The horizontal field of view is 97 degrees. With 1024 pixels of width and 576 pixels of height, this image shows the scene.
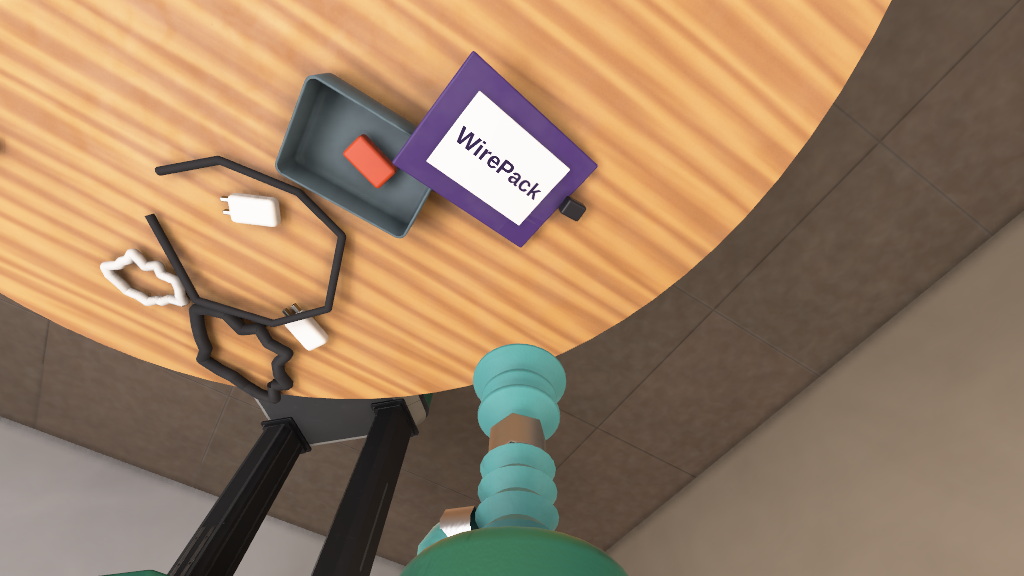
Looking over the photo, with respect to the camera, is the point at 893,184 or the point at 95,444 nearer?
the point at 893,184

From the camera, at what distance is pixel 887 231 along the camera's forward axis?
1.28 metres

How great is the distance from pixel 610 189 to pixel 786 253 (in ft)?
3.47

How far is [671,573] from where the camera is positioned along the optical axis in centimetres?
166.4

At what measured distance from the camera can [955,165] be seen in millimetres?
1192

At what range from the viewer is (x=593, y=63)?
45.8cm

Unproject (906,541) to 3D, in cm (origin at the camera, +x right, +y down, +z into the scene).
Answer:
(96.7, 62.2, 111.6)

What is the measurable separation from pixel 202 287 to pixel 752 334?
1466 millimetres

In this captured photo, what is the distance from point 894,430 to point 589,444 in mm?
911

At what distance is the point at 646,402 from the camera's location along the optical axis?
1.61 metres

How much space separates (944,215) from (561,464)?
1431 millimetres

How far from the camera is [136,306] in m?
0.61

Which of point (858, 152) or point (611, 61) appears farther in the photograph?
point (858, 152)

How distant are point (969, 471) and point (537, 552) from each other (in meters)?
1.53

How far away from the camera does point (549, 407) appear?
0.352 ft

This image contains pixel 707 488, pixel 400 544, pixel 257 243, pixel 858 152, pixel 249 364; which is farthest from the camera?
pixel 400 544

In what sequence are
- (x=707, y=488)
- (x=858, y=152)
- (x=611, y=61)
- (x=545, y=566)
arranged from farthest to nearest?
1. (x=707, y=488)
2. (x=858, y=152)
3. (x=611, y=61)
4. (x=545, y=566)

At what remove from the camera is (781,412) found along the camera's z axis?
1.59m

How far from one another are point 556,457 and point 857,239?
1220mm

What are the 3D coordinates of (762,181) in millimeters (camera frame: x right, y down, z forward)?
(280, -119, 510)

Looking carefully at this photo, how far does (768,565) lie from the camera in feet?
4.51

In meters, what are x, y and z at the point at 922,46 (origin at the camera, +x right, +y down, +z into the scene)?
(0.961, -0.566, 1.066)
